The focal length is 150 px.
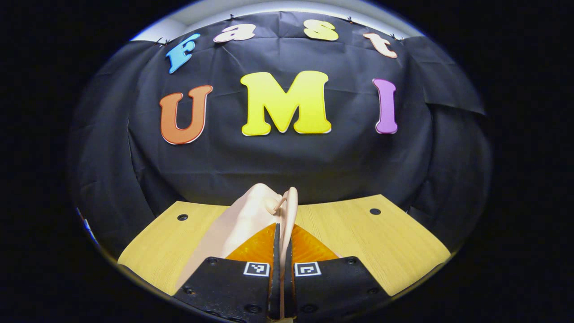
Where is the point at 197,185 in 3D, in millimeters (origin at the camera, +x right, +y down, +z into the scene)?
(-386, 111, 530)

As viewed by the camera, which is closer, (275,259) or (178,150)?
(275,259)

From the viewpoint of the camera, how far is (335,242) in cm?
35.2

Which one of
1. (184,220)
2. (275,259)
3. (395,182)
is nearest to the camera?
(275,259)

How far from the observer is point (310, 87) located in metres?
0.459

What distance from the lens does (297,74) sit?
1.453 feet

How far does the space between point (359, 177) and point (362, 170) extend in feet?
0.118

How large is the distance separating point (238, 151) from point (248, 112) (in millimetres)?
165

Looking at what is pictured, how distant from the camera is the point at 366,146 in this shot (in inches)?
20.90

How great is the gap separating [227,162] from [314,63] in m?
0.572

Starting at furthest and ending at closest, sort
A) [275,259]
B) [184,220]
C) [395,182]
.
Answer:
1. [395,182]
2. [184,220]
3. [275,259]

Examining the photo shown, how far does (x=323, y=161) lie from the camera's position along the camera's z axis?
21.07 inches

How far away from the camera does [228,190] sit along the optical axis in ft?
1.796

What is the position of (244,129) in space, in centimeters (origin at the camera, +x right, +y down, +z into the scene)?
(-15.2, -13.7, 48.6)

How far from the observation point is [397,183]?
0.587 meters

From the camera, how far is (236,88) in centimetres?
44.1

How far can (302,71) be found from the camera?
44.0cm

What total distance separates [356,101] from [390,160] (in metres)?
0.355

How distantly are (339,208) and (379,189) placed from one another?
0.268m

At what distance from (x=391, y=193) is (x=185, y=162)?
1.025 m

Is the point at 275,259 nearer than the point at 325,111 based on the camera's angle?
Yes

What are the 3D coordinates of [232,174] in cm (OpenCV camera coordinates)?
(-20.9, 5.1, 52.8)

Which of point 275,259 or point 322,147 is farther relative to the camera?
point 322,147
